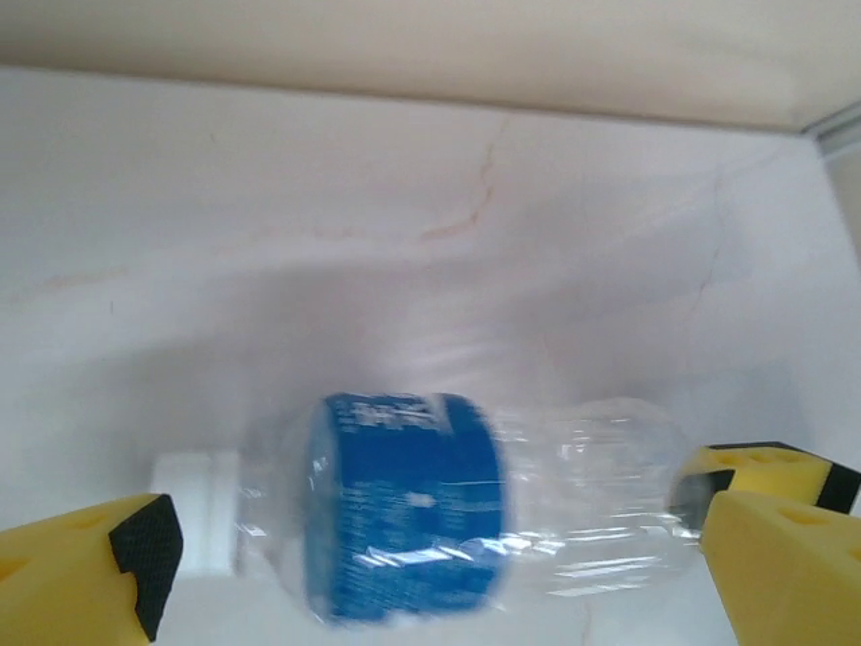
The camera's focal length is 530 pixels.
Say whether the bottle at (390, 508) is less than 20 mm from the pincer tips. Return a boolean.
false
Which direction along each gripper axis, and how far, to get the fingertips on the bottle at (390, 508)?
12 mm to the left; 29 mm down; 32 mm forward
